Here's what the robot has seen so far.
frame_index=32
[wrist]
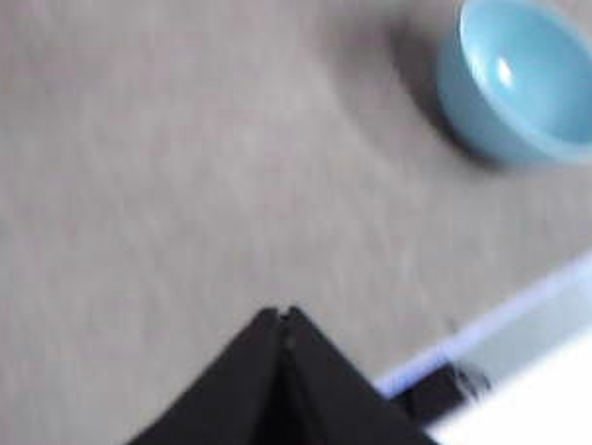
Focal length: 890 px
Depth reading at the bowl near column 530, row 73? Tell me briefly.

Approximately 58.0 centimetres.

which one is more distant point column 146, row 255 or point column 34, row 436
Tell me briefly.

Probably point column 146, row 255.

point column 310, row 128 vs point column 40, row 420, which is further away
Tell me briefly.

Point column 310, row 128, I'd say.

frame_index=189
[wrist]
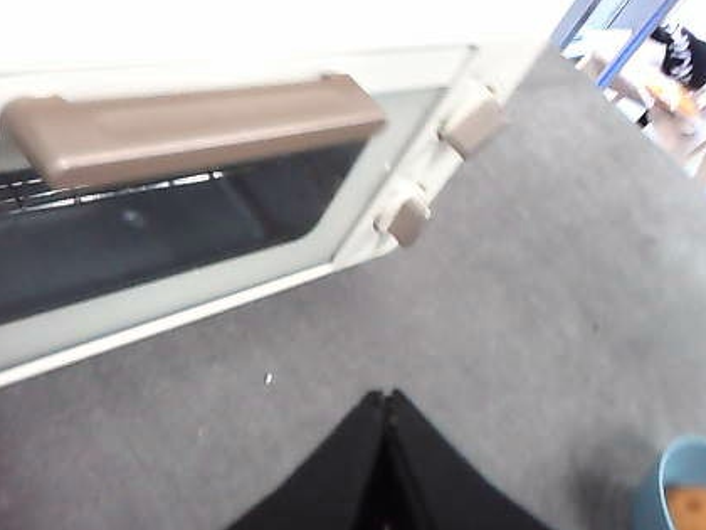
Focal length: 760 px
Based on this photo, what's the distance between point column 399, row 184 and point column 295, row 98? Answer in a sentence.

It's about 15.2 centimetres.

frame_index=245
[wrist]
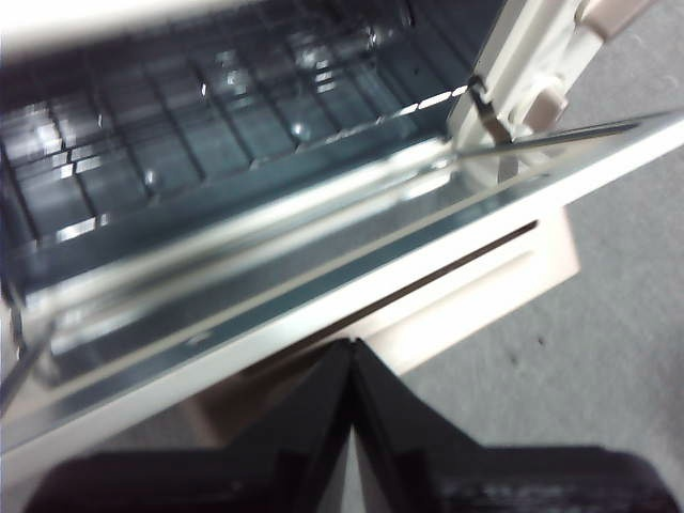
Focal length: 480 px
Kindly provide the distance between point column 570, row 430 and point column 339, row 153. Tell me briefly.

21.2 centimetres

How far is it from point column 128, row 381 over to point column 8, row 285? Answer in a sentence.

My estimate is 13.2 centimetres.

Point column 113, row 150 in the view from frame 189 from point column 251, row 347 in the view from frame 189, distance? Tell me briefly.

Looks like 23.2 centimetres.

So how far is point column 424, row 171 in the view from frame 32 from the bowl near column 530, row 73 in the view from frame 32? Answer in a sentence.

It comes to 12.3 centimetres.

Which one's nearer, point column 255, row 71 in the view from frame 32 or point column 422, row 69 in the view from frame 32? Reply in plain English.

Going with point column 255, row 71 in the view from frame 32.

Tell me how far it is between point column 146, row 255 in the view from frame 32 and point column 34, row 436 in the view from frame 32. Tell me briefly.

About 9.3 centimetres, straight-line.

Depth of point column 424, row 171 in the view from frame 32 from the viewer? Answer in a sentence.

It's about 51.5 centimetres away.

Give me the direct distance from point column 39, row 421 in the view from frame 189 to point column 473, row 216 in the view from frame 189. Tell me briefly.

About 37.7 centimetres.

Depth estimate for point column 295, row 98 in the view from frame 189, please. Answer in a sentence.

Point column 295, row 98 in the view from frame 189 sits about 27.8 centimetres away.

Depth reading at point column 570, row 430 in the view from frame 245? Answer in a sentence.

It's 29.1 centimetres away.

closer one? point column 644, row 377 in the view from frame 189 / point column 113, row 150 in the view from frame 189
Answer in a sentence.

It looks like point column 113, row 150 in the view from frame 189 is nearer.

